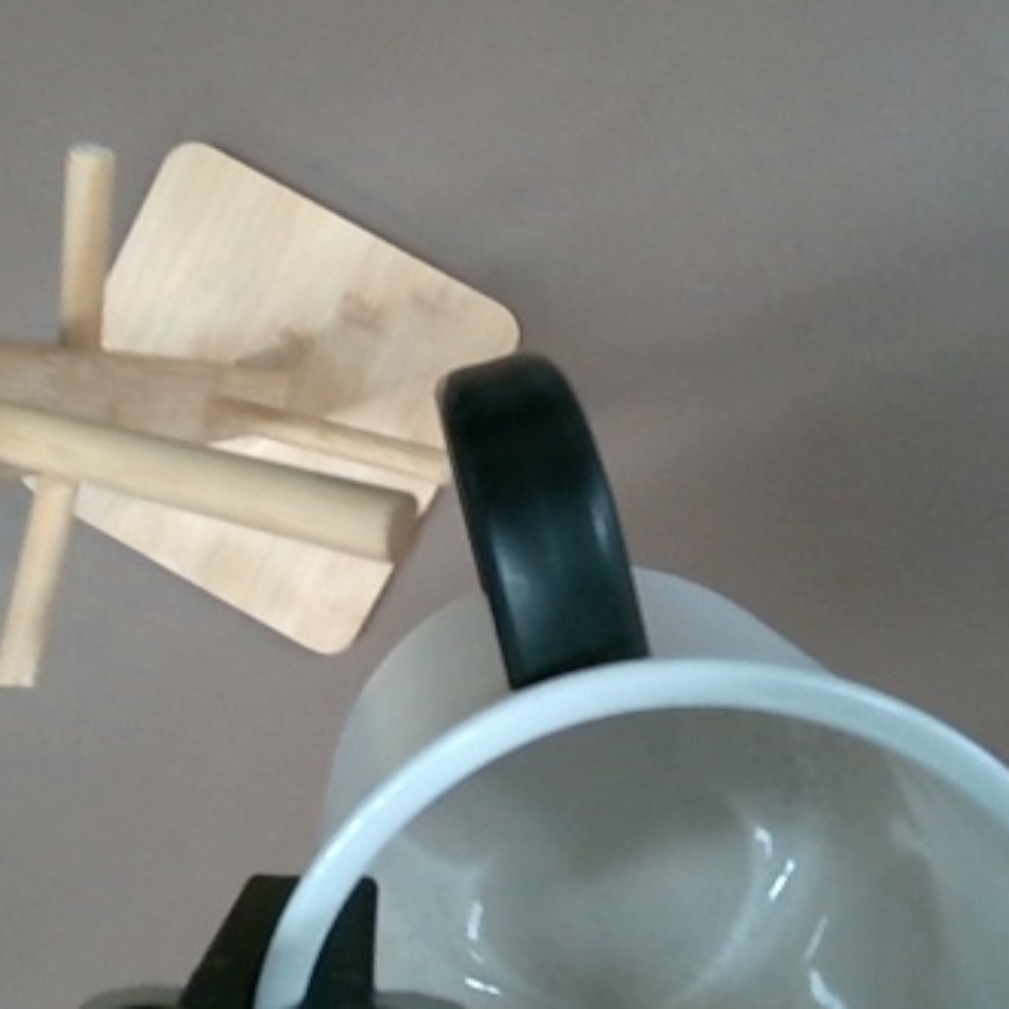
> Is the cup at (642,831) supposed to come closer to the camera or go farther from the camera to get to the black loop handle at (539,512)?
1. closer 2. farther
1. closer
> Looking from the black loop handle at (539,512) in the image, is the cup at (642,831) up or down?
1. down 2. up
1. down
